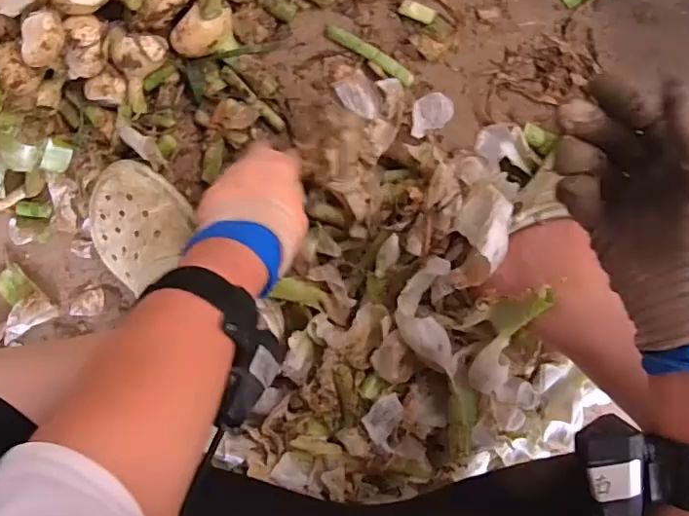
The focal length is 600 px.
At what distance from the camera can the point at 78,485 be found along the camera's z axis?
0.213 meters

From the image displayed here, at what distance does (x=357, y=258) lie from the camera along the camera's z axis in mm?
521

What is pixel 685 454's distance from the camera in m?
0.247

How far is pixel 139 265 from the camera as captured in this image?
51.1 centimetres

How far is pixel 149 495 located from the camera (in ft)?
0.845

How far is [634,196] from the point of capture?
0.287 meters

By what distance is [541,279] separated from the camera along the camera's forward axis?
452mm
